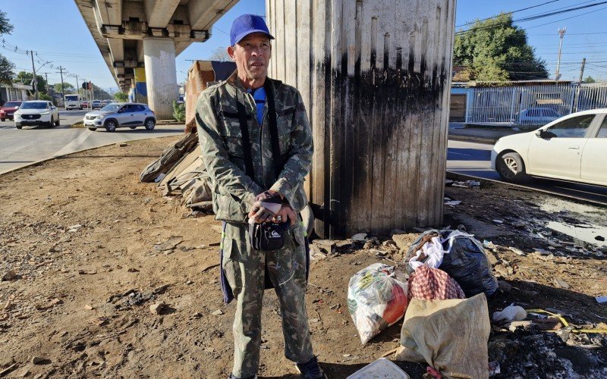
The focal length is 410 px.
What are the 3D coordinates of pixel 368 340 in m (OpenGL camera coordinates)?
(0.46, -1.08, -2.91)

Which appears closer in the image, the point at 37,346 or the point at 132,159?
the point at 37,346

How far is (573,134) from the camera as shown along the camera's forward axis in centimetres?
788

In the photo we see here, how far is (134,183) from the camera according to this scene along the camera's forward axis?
8375 mm

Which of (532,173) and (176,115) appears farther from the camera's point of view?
(176,115)

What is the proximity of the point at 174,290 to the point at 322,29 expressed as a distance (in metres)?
3.00

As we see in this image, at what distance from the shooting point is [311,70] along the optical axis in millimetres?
4453

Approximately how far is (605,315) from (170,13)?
2511 centimetres

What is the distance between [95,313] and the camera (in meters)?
3.34

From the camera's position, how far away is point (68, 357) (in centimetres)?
275

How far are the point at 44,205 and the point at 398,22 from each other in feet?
20.1

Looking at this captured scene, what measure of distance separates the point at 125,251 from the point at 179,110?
81.0ft

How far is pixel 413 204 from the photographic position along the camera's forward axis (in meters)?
4.92

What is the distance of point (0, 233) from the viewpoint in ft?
17.6

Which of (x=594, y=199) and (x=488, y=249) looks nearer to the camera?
(x=488, y=249)

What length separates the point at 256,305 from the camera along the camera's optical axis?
239 centimetres

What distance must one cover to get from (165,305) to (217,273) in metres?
0.71

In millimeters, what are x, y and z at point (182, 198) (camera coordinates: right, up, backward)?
(-2011, -158, -6809)

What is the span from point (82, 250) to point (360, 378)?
3.81 metres

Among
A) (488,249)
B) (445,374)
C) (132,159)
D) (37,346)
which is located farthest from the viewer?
(132,159)

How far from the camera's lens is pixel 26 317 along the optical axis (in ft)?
10.7

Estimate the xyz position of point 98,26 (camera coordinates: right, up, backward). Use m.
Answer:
(-13.47, 10.68, -26.88)

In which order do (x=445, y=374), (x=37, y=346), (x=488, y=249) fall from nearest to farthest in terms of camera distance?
(x=445, y=374)
(x=37, y=346)
(x=488, y=249)
